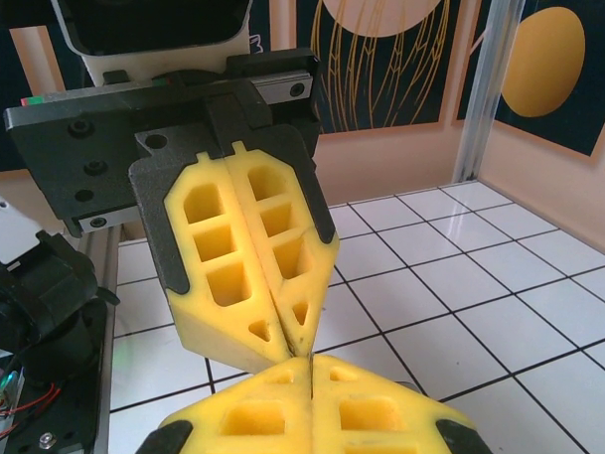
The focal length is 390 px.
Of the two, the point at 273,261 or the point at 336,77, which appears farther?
the point at 336,77

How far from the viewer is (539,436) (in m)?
0.353

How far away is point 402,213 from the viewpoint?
0.704 meters

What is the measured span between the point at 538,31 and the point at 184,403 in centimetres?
79.8

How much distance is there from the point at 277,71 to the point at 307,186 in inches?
2.10

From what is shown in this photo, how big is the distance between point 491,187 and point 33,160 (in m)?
0.841

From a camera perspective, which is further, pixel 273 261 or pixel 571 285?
pixel 571 285

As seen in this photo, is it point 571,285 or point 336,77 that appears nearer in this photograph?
point 571,285

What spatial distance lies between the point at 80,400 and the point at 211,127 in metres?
0.371

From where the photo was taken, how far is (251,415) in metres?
0.071

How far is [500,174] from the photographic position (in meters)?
0.820

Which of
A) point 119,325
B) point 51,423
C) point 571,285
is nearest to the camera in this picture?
point 51,423

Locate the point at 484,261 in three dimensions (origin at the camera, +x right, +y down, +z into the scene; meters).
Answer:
(0.271, 0.052, 0.582)

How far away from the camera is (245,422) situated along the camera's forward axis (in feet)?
0.236

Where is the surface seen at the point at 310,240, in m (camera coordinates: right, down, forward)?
(0.002, 0.004, 0.116)

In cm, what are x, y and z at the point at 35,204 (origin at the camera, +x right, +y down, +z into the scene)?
(-42.9, -3.7, 62.6)

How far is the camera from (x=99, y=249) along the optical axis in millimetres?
601

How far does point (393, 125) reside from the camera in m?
0.776

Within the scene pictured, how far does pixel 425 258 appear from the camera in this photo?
0.587m

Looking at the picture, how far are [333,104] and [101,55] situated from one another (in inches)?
24.43

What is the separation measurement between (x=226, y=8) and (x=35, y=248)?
32.0 centimetres

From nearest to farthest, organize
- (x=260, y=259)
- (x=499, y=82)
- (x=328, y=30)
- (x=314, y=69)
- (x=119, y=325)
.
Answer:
(x=260, y=259)
(x=314, y=69)
(x=119, y=325)
(x=328, y=30)
(x=499, y=82)

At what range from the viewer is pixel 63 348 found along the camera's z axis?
1.218ft
